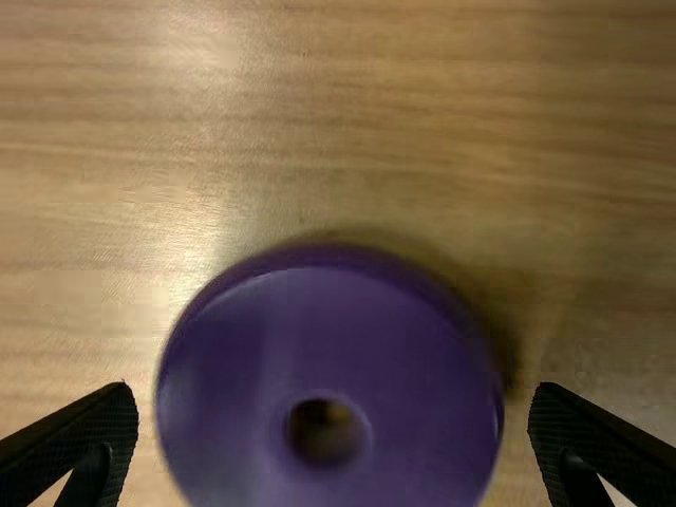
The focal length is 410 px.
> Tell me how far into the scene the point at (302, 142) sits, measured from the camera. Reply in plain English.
The distance from the camera to the point at (302, 142) comes out to 9.0 centimetres.
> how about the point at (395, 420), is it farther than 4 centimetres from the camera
Yes
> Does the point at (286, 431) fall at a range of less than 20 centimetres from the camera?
Yes
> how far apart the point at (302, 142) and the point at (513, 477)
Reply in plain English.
distance from the point at (302, 142) to the point at (513, 477) is roughly 9.6 centimetres
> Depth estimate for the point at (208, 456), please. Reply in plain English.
Along the camera's viewing axis, the point at (208, 456) is 8.5 centimetres out.
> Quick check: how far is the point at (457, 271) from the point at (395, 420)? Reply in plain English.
The 3D distance between the point at (457, 271) and the point at (395, 420) comes to 3.5 centimetres.
